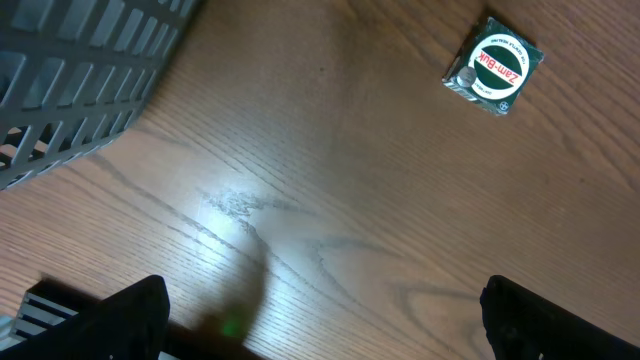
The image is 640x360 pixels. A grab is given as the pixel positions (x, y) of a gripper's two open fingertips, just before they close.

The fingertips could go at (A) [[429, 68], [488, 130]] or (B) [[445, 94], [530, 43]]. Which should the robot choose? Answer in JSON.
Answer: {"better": "B", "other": "slips"}

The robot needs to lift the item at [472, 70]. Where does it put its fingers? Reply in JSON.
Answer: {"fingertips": [[439, 60], [507, 116]]}

